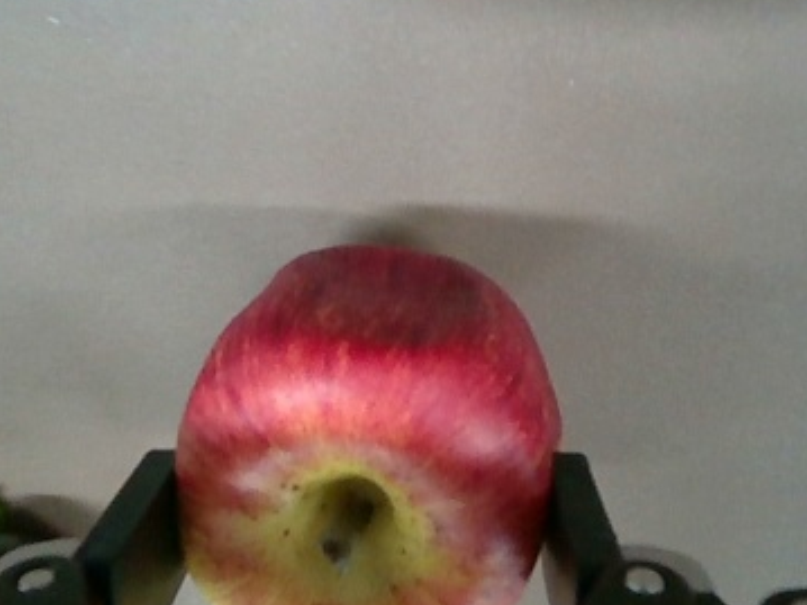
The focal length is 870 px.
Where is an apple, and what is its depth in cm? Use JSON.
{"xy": [369, 439], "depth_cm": 13.5}
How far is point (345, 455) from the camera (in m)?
0.136
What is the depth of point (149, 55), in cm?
19.7
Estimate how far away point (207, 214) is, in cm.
20.9
